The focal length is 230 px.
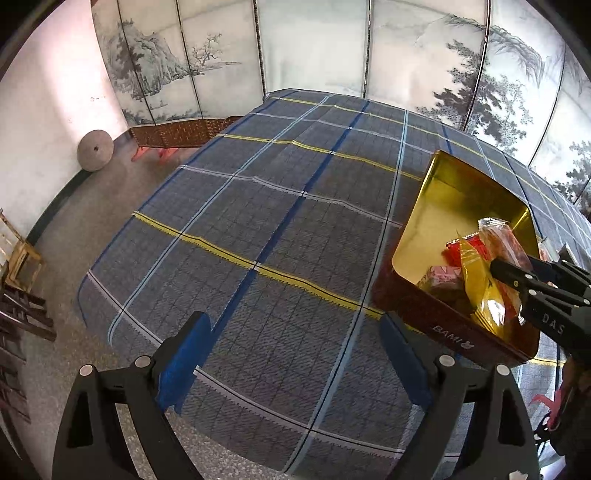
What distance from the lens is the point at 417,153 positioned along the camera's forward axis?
1.076 ft

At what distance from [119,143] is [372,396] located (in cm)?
318.9

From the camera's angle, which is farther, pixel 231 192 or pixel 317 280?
pixel 231 192

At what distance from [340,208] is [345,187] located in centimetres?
4.0

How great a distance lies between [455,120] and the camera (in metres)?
0.70

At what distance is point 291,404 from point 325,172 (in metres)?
0.27

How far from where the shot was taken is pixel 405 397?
0.446 feet

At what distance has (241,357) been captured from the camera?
0.16 meters

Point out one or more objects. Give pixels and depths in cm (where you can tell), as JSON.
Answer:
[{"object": "tin", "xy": [436, 225], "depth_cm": 23.3}, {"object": "painted folding screen", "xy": [314, 48]}, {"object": "plaid-covered table", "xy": [259, 221], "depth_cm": 24.2}]

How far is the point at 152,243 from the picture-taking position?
0.23m

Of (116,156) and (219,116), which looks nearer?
(219,116)

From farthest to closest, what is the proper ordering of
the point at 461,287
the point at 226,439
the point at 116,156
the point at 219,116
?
the point at 116,156, the point at 219,116, the point at 461,287, the point at 226,439

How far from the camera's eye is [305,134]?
359 mm

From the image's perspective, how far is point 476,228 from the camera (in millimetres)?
230

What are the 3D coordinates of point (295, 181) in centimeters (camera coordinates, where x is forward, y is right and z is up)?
(28.1, 0.1, 8.9)

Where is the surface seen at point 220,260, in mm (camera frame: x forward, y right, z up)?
(215, -73, -9)

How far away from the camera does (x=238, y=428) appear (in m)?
0.13

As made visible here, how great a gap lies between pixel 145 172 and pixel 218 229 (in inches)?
70.75
